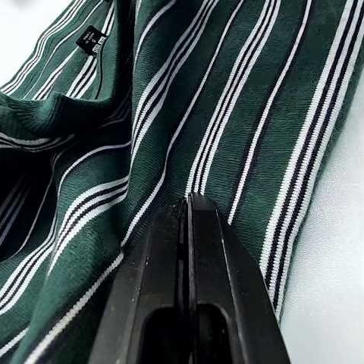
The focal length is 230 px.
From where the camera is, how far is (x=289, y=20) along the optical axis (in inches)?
4.72

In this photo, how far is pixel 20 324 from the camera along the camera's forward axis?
0.298 feet

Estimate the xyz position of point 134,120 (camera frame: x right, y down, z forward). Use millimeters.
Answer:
(-22, -28, 105)

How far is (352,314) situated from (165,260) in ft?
0.234

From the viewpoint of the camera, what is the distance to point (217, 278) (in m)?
0.056

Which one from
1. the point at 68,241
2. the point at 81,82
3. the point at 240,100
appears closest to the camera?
the point at 68,241

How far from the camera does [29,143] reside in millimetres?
99

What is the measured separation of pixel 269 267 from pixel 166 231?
4.1 centimetres

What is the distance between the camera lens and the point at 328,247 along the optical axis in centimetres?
9.2

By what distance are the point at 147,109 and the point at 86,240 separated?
63 millimetres

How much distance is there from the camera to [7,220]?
0.124 metres

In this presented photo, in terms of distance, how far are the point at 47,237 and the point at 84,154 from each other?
0.044 metres

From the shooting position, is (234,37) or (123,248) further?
(234,37)

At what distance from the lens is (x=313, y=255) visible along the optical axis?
0.301ft

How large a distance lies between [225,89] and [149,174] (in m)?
0.057

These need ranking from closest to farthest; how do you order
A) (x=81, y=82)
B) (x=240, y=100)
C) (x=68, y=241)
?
(x=68, y=241) < (x=240, y=100) < (x=81, y=82)

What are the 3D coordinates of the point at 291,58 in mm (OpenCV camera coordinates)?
(49, -55, 109)

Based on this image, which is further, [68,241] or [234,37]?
[234,37]

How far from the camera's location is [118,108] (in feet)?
0.393

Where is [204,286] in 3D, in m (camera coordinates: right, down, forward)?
(0.005, 0.025, 0.054)

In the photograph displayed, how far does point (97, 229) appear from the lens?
8.0 cm

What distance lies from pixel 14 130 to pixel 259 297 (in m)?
0.108
